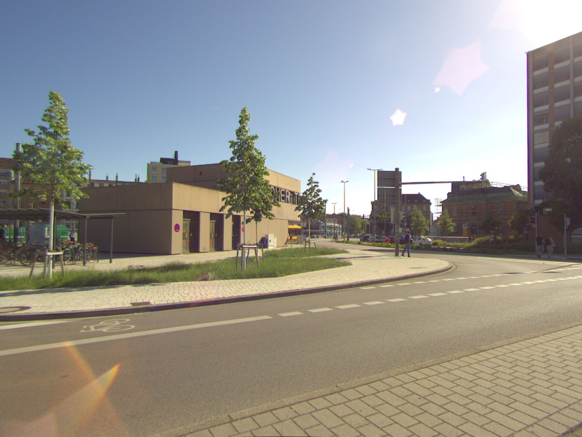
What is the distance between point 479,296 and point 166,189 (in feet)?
65.0

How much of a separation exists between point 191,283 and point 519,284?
9.16 meters

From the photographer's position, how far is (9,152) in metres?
10.7

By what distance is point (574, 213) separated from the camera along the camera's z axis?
46.1m

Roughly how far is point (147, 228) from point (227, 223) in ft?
22.7

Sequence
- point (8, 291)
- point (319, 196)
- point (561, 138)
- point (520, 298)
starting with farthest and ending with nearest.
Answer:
point (561, 138) > point (319, 196) > point (8, 291) > point (520, 298)

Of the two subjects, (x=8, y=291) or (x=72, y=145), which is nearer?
(x=8, y=291)

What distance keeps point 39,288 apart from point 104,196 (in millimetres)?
17674

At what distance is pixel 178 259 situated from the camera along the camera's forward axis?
59.4 feet

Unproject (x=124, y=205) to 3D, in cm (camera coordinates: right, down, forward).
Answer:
(-1155, -85, 2466)

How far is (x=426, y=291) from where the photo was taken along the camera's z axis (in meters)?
8.84

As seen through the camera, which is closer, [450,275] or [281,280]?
[281,280]

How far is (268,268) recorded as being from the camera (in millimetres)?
12453

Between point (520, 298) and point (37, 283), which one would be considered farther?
point (37, 283)

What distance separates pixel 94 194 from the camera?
26.0 m

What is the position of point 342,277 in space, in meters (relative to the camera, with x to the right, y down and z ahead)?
(1.55, 1.72, 10.85)

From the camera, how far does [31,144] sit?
10.9 metres

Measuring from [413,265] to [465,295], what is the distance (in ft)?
23.0

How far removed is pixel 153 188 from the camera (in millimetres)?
23600

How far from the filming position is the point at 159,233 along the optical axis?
23329 millimetres

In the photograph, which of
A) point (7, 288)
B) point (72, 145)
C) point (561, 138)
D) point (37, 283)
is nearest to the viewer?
point (7, 288)

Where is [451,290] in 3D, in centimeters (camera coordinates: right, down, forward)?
(397, 171, 893)

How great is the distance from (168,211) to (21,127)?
498 inches
